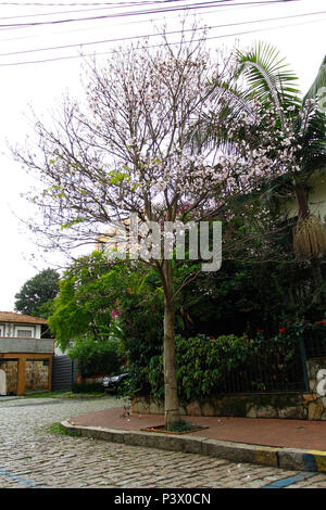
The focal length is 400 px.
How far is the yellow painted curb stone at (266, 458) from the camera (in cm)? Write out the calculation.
Opposite edges: (254, 457), (278, 457)
Real size: about 27.1 cm
Size in the image = 278 - 254 = 24 px
Distance from the camera = focal length * real size / size in the image = 400 * 27.1 / 24 = 451.7 cm
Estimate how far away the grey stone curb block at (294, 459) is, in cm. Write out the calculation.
Opposite edges: (278, 459), (304, 459)
Real size: about 28.2 cm
Size in the image = 304 - 278 = 26 px
Distance from the camera = focal length * real size / size in the image = 400 * 28.2 / 26 = 433.8 cm
